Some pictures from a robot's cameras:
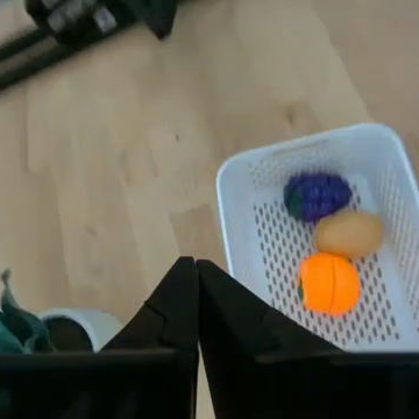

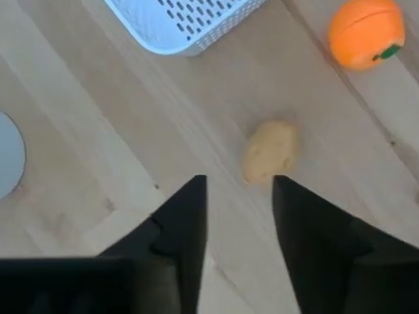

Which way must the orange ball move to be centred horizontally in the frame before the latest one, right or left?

left

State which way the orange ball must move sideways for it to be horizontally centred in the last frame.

left

